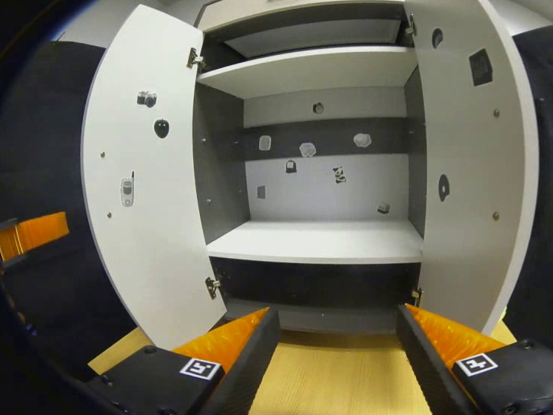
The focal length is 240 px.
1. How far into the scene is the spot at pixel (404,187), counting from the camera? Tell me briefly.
I'd say 57.7 cm.
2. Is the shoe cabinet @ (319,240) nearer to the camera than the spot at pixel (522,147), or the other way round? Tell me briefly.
It looks like the spot at pixel (522,147) is nearer.
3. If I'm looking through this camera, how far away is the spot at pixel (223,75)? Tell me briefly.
Approximately 45.7 cm.
